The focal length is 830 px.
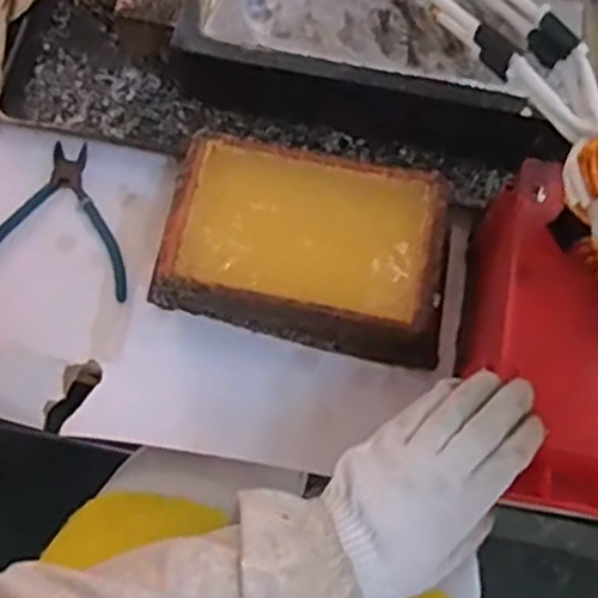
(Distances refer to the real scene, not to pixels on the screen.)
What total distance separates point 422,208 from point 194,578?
0.327 m

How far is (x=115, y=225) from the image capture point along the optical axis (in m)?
0.680

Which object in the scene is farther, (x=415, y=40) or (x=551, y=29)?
(x=415, y=40)

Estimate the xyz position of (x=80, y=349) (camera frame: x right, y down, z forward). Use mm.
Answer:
(-170, 40, 641)

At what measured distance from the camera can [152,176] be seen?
695 mm

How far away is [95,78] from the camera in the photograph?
732 millimetres

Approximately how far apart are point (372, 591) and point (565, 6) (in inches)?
19.45

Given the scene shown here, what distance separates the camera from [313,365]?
64.3 centimetres

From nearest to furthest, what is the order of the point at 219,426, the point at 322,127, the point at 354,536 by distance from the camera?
the point at 354,536
the point at 219,426
the point at 322,127

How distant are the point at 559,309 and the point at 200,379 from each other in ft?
0.894

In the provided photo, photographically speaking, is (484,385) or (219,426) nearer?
(484,385)

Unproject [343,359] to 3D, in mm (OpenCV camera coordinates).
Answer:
(35, 47, 643)

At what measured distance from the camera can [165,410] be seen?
0.633 m

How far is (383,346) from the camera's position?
644 millimetres

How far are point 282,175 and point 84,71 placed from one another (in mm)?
231

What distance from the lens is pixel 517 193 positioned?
23.18 inches

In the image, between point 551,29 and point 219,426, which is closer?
point 551,29

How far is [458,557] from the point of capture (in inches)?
19.02

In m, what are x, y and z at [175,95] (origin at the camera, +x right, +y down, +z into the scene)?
(-0.108, -0.179, 0.724)

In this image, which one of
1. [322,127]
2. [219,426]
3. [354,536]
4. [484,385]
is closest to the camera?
[354,536]

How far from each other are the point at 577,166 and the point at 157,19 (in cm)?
36.0

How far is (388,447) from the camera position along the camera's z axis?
0.489 m

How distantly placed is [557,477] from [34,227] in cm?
44.4
